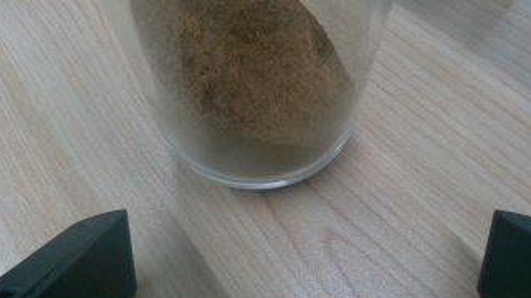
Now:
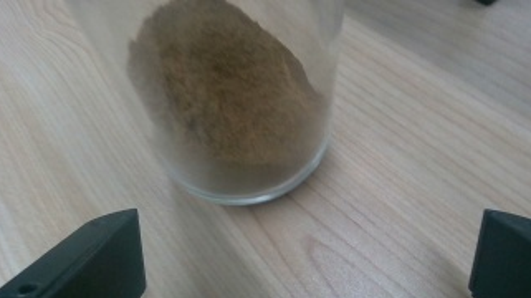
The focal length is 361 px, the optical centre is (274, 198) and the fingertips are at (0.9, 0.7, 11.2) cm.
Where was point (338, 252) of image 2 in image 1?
[359, 247]
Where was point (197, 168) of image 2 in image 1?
[211, 143]
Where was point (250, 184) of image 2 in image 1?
[268, 166]
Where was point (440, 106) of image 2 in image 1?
[471, 93]
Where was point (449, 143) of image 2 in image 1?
[480, 133]
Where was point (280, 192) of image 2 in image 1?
[299, 178]
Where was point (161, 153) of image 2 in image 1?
[166, 123]
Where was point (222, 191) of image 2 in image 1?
[234, 172]
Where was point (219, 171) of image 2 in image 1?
[236, 149]
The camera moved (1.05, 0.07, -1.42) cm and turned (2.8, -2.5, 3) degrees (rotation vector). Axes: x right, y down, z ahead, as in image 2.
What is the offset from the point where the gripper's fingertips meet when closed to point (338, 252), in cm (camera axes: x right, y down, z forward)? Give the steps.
In image 1: (359, 247)
Lens distortion: small
Corrected for the turn = (359, 247) rotated by (-2.8, 2.5, -3) degrees = (380, 261)
Parallax in x = 380 - 338 = 42 px
Pixels from centre = 380 - 274 = 106 px
Depth = (focal length * move right - pixels from centre * move ahead) / parallax = (361 * 1.05 - 106 * (-1.42)) / 42 = (379.05 - (-150.52)) / 42 = 529.57 / 42 = 12.6 cm
Right of the camera = (x - centre x) * depth / focal length = (338 - 274) * 12.6 / 361 = 2.2 cm
Down from the camera = (y - centre y) * depth / focal length = (252 - 198) * 12.6 / 361 = 1.9 cm
Offset = (right, down, depth) - fingertips = (2.2, 1.9, 12.6) - (0.9, 0.7, 11.2) = (1.3, 1.2, 1.4) cm
If I closed now, would that point be between the fingertips? maybe
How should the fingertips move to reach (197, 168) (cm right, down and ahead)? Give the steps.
In image 1: (211, 143)
Lens distortion: small
Corrected for the turn = (211, 143) rotated by (-2.8, 2.5, -3) degrees = (225, 164)
Parallax in x = 225 - 197 = 28 px
Pixels from centre = 225 - 274 = -49 px
Depth = (focal length * move right - pixels from centre * move ahead) / parallax = (361 * 1.05 - (-49) * (-1.42)) / 28 = (379.05 - 69.58) / 28 = 309.47 / 28 = 11.1 cm
Right of the camera = (x - centre x) * depth / focal length = (197 - 274) * 11.1 / 361 = -2.4 cm
Down from the camera = (y - centre y) * depth / focal length = (168 - 198) * 11.1 / 361 = -0.9 cm
Offset = (right, down, depth) - fingertips = (-2.4, -0.9, 11.1) - (0.9, 0.7, 11.2) = (-3.3, -1.6, -0.1) cm
If I closed now, would that point be between the fingertips? maybe
